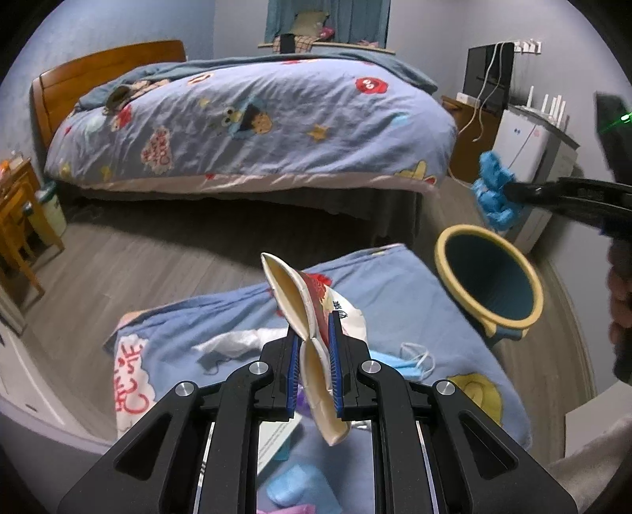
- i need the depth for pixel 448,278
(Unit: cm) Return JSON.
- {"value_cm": 34.8}
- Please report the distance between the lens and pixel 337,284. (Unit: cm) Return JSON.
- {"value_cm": 36.2}
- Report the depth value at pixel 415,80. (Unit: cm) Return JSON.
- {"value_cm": 53.7}
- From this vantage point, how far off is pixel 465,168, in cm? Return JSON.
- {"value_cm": 124.1}
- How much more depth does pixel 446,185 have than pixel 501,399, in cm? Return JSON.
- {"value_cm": 100.1}
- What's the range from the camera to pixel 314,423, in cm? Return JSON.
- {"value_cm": 22.8}
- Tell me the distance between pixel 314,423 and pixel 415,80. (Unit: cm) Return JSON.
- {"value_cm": 84.1}
